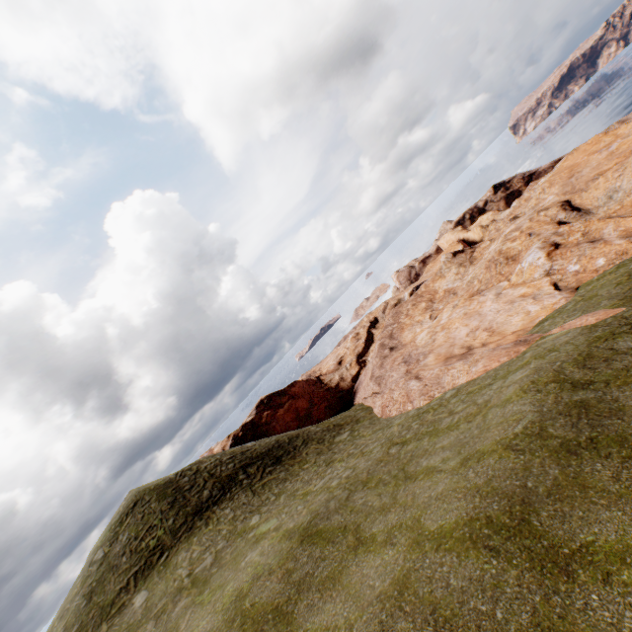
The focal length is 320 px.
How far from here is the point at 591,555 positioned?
18.3 feet

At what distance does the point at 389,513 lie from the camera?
1048 cm

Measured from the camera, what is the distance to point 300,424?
4122 cm

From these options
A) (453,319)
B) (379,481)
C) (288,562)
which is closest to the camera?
(288,562)

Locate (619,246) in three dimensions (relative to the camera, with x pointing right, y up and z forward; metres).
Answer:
(18.03, 4.13, 18.77)

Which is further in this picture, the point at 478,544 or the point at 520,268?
the point at 520,268

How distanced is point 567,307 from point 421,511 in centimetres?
1501

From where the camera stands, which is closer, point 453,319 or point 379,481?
point 379,481

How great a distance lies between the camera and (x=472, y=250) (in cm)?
4556

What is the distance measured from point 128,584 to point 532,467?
23.4 m

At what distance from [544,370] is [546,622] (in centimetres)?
870

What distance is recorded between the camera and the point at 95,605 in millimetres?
18750

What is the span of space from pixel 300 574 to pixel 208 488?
16309 mm

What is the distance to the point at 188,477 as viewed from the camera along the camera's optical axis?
26.0 meters

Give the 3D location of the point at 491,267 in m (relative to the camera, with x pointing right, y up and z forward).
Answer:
(16.61, 4.63, 29.94)

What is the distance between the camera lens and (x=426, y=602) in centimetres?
621

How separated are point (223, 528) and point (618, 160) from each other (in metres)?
44.0

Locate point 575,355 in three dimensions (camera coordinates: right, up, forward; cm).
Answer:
(968, -146, 1180)

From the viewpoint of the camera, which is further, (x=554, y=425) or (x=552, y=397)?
(x=552, y=397)

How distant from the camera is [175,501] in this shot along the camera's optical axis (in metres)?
23.4

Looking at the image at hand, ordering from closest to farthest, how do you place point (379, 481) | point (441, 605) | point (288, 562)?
point (441, 605) < point (288, 562) < point (379, 481)

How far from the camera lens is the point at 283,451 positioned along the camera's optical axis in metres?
26.0

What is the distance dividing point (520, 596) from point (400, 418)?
1577 cm
